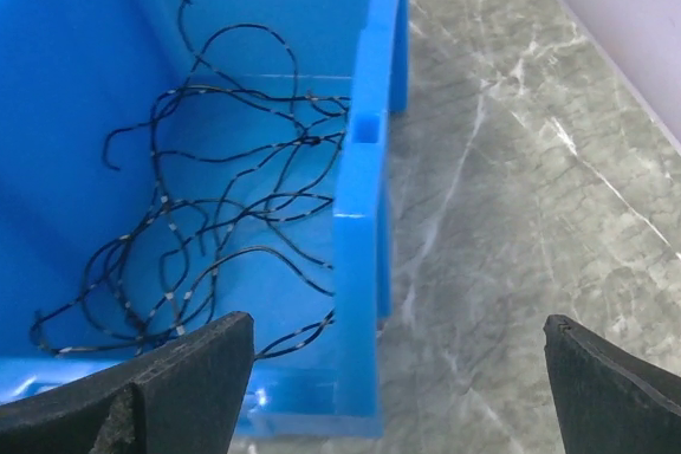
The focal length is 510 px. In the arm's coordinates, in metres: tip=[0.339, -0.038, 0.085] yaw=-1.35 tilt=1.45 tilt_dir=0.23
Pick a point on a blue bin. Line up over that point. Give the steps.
Blue bin: at (44, 57)
Spot straight below the gripper: (406, 409)
Gap right in the picture ≈ -0.144 m
Gap up in the picture ≈ 0.111 m
Picture right, in the arm's axes = (cos(yaw), sin(yaw)) = (cos(-1.35), sin(-1.35)) = (0.219, -0.976)
Picture up, in the arm's axes = (-sin(yaw), cos(yaw)) = (0.976, 0.219)
Move = gap right · picture right + gap up · picture up = -0.144 · (0.219, -0.976) + 0.111 · (0.976, 0.219) = (0.077, 0.165) m
Goal = tip + move = (0.339, -0.038) + (0.077, 0.165) = (0.416, 0.127) m
Distance to move = √(0.077² + 0.165²) = 0.182 m
Lined up to begin with (within 0.02 m)? 0.182 ≥ 0.02, so no
